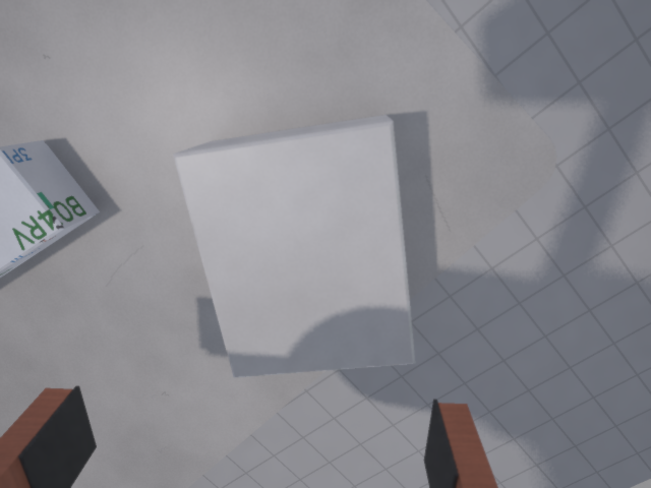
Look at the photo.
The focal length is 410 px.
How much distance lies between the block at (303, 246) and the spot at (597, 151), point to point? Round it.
around 10 centimetres

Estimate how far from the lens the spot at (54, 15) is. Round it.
around 13 centimetres

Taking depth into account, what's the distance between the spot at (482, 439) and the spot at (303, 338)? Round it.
around 10 centimetres

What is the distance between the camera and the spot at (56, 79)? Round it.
around 14 centimetres

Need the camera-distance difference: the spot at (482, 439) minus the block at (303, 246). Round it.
around 6 centimetres

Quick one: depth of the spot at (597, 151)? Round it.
around 13 centimetres

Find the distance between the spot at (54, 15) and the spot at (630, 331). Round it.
around 23 centimetres

